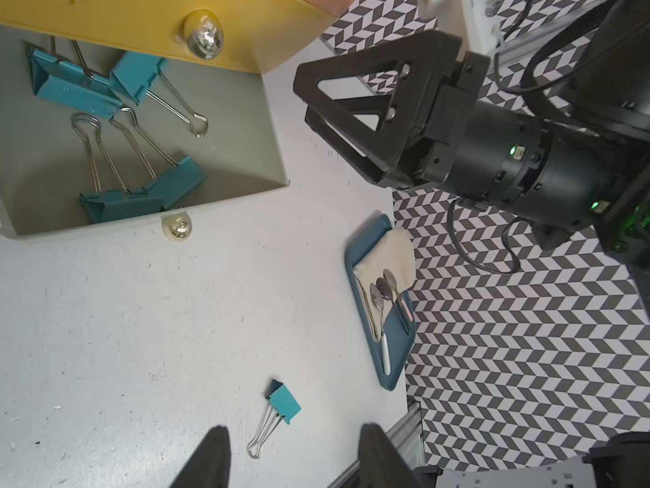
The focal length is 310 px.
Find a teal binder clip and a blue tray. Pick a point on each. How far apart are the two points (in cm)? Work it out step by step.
Teal binder clip: pixel (67, 84), depth ≈ 22.7 cm
Blue tray: pixel (365, 240), depth ≈ 62.4 cm
Difference across the image ≈ 34.0 cm
Depth difference = 62.4 - 22.7 = 39.7 cm
Total distance = sqrt(difference across the image^2 + depth difference^2) = sqrt(34.0^2 + 39.7^2) = 52.3 cm
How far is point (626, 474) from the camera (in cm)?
28.3
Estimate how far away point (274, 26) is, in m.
0.22
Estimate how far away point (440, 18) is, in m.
0.21
